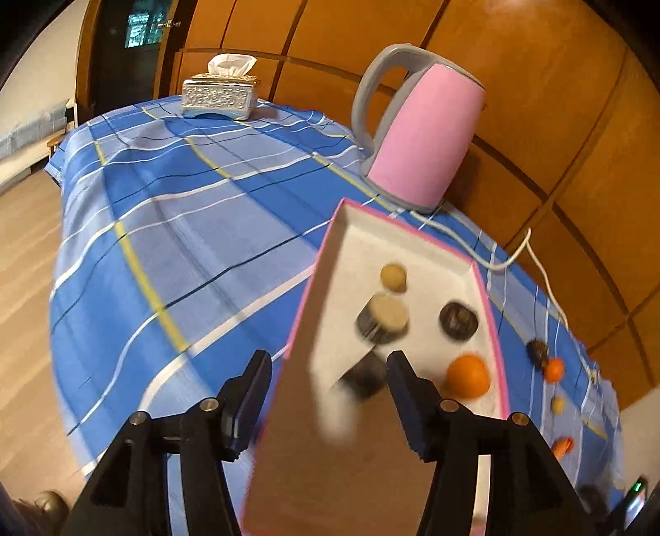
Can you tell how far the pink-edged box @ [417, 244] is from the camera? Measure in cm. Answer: Roughly 29.0 centimeters.
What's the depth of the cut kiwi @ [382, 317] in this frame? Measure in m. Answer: Roughly 0.180 meters.
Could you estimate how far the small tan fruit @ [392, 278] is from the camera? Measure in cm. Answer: Roughly 22.7 centimeters.
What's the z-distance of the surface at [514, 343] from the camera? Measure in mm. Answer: Roughly 269 millimeters.
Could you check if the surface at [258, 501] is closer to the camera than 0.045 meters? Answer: No.
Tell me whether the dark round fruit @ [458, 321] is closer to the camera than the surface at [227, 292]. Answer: No.
